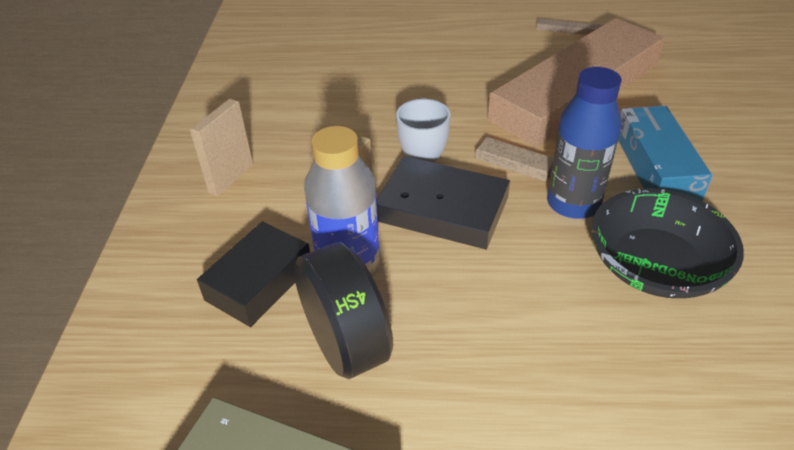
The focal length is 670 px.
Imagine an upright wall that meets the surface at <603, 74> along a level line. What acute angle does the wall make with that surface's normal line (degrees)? 0
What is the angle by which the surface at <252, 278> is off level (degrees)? 0
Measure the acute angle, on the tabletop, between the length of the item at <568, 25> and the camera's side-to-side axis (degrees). 15
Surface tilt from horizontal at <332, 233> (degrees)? 90
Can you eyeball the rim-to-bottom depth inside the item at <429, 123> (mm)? 41
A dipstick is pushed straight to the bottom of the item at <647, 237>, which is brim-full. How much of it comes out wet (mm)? 24
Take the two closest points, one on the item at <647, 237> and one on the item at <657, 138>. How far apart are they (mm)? 9
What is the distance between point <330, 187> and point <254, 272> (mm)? 93
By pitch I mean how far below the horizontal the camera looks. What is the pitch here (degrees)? 44
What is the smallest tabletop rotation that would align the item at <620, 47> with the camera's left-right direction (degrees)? 43
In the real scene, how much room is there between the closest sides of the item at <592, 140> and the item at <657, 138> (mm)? 39
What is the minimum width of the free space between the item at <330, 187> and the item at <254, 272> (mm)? 3
